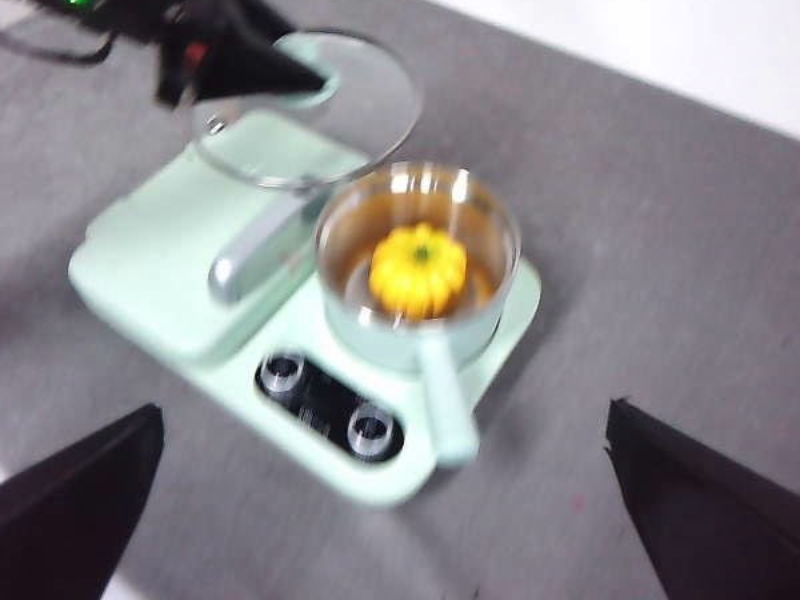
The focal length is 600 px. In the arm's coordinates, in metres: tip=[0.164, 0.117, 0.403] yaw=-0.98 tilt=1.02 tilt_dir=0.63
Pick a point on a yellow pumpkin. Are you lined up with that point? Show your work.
Yellow pumpkin: at (419, 263)
Going straight down, the gripper lands: below the picture
Offset right in the picture ≈ 0.012 m
Offset up in the picture ≈ 0.251 m
Picture right, in the arm's axes = (cos(yaw), sin(yaw)) = (cos(-0.98), sin(-0.98)) = (0.557, -0.830)
Picture up, in the arm's axes = (-sin(yaw), cos(yaw)) = (0.830, 0.557)
Move = offset right × picture right + offset up × picture up = 0.012 × (0.557, -0.830) + 0.251 × (0.830, 0.557) = (0.215, 0.130) m
Target = tip + move = (0.164, 0.117) + (0.215, 0.130) = (0.379, 0.247) m
Distance to move = √(0.215² + 0.130²) = 0.251 m
Lined up (within 0.02 m)? 0.251 ≥ 0.02, so no
